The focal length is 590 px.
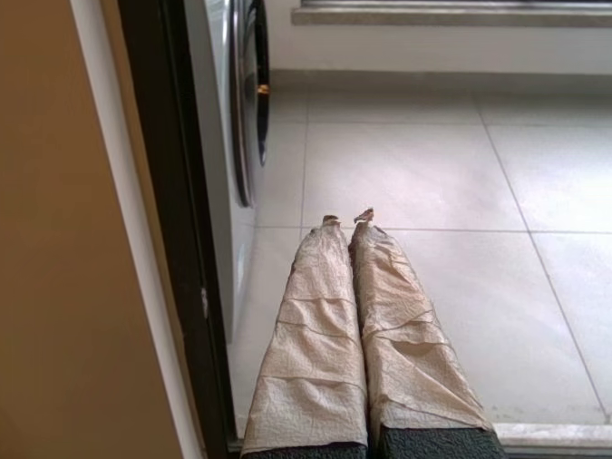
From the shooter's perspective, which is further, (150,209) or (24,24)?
(150,209)

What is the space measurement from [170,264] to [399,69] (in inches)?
91.97

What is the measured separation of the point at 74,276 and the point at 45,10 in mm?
307

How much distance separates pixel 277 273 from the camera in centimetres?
180.7

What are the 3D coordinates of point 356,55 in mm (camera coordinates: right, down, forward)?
(238, -810, 2843)

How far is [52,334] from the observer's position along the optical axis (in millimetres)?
753

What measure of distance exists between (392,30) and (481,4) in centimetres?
41.8

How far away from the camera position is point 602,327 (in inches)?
62.22

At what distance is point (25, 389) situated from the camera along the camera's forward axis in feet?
2.807

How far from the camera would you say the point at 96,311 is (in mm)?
706

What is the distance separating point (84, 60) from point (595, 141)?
7.692ft

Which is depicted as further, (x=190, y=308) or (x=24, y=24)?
(x=190, y=308)

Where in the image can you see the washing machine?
(232, 102)

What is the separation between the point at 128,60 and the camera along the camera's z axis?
1.914 ft

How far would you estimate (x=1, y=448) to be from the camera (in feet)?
3.253

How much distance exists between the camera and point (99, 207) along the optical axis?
59.4 cm

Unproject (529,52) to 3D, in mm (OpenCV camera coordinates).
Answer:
(1021, -805, 2773)

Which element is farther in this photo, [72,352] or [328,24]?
[328,24]
